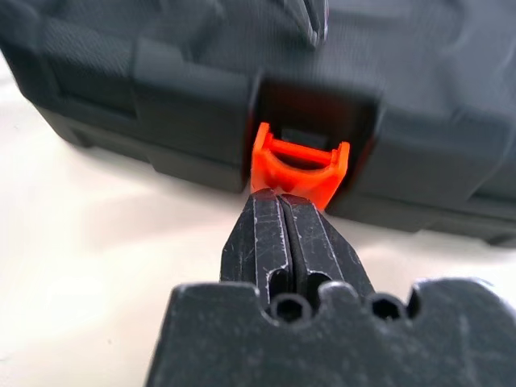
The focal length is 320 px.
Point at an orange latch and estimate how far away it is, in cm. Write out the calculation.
Position in the image: (316, 183)
Edge pixels: (253, 156), (343, 178)
Span in pixels = √((343 − 253)² + (178 − 156)²) = 93 px
Real span ≈ 2.8 cm
Depth = focal length × real span ÷ span in pixels = 320 × 2.8 ÷ 93 = 9.6 cm
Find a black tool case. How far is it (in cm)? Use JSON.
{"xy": [169, 84], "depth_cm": 9.3}
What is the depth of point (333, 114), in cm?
9.6
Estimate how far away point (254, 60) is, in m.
0.094
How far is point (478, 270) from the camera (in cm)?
12.8
